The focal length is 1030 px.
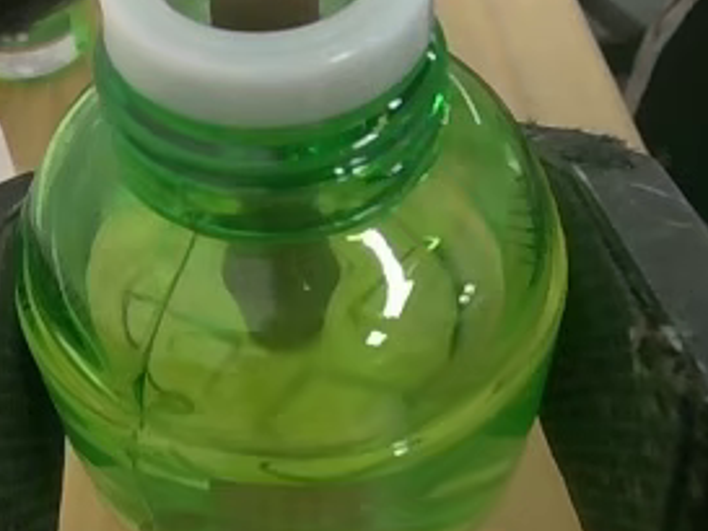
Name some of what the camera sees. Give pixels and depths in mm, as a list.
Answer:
- green liquid bottle [286, 345]: 73 mm

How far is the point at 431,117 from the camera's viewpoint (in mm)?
73

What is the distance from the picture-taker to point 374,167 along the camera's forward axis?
70 millimetres

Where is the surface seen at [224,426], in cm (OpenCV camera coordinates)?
(-0.9, 1.1, 7.4)

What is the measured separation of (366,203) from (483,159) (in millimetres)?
12

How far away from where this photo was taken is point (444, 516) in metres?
0.084

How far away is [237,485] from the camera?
0.076 meters

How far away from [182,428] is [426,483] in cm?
1.9

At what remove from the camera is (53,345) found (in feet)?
0.245

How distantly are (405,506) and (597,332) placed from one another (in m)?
0.019

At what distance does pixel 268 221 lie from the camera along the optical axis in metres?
0.069

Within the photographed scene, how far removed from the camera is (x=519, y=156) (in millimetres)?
82

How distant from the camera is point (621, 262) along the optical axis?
0.077m

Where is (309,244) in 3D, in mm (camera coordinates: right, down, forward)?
(-3, -1, 71)
